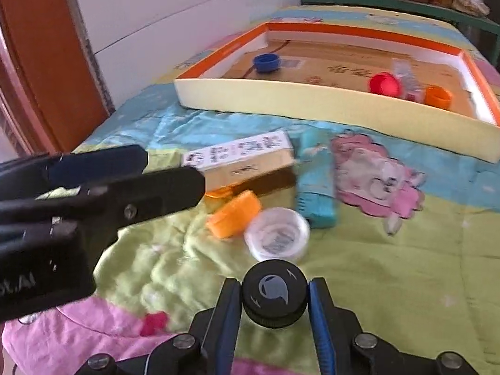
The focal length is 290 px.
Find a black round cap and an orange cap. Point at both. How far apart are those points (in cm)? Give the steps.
Black round cap: pixel (275, 287), depth ≈ 11.8 cm
Orange cap: pixel (233, 217), depth ≈ 14.8 cm
Offset across the image ≈ 3.6 cm
Depth offset = 14.8 - 11.8 = 3.0 cm
Total distance = √(offset across the image² + depth offset²) = √(3.6² + 3.0²) = 4.7 cm
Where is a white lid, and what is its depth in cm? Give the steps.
Position in the image: (278, 232)
Edge pixels: (244, 234), (308, 234)
Apparent size = 308 - 244 = 64 px
Real size ≈ 3.3 cm
Depth = focal length · real size / apparent size = 290 · 3.3 / 64 = 15.0 cm
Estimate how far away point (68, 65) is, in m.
0.22
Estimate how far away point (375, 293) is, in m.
0.13
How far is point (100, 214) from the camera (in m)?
0.08
